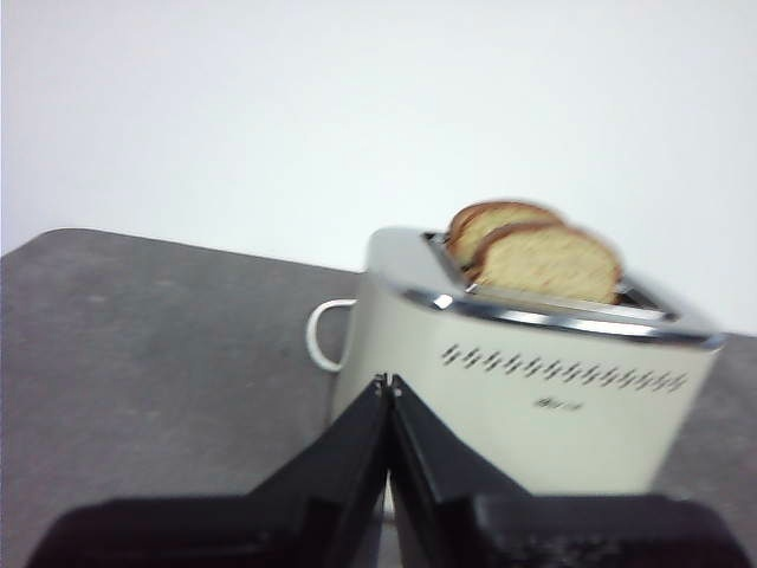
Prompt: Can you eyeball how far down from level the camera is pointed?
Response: ~21°

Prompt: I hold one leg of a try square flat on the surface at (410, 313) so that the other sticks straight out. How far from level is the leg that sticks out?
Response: ~2°

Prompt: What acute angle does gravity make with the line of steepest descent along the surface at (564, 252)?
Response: ~9°

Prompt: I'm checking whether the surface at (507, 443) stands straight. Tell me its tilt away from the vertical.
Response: ~2°

